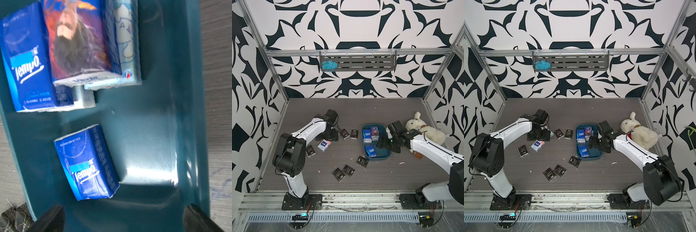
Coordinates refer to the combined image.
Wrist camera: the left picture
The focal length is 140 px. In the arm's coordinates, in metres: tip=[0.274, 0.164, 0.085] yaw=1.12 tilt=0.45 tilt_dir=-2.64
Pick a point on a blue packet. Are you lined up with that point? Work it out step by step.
Blue packet: pixel (86, 163)
Where the gripper would land: (152, 163)
Offset right in the image: about -0.063 m
Offset up in the image: about 0.003 m
Image right, in the arm's axes = (cos(yaw), sin(yaw)) = (cos(1.12), sin(1.12)) = (0.436, 0.900)
Image up, in the arm's axes = (-sin(yaw), cos(yaw)) = (-0.900, 0.436)
Move = offset right * image right + offset up * image up = -0.063 * (0.436, 0.900) + 0.003 * (-0.900, 0.436) = (-0.030, -0.055) m
Target = tip + move = (0.274, 0.164) + (-0.030, -0.055) = (0.244, 0.109) m
Distance to move = sqrt((-0.030)^2 + (-0.055)^2) = 0.063 m
Lined up (within 0.02 m)? 0.063 >= 0.02, so no
